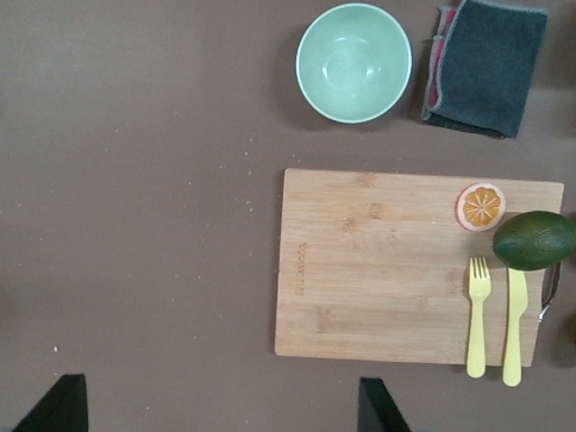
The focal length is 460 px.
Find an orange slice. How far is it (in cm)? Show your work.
Position in the image: (481, 206)
Edge pixels: (456, 207), (505, 207)
Size in pixels = 505 − 456 = 49 px
Real size ≈ 5.7 cm
Depth = focal length × real size ÷ size in pixels = 460 × 5.7 ÷ 49 = 53.5 cm
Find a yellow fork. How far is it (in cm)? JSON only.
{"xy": [477, 263], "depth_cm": 55.2}
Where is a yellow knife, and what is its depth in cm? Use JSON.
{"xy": [518, 285], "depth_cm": 55.4}
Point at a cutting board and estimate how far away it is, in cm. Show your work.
Position in the image: (377, 249)
Edge pixels: (414, 361), (422, 175)
Size in pixels = √((422 − 414)² + (361 − 175)²) = 186 px
Real size ≈ 23.5 cm
Depth = focal length × real size ÷ size in pixels = 460 × 23.5 ÷ 186 = 58.1 cm
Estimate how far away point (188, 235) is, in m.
0.574
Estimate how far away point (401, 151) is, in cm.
54.6
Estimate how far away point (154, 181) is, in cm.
56.2
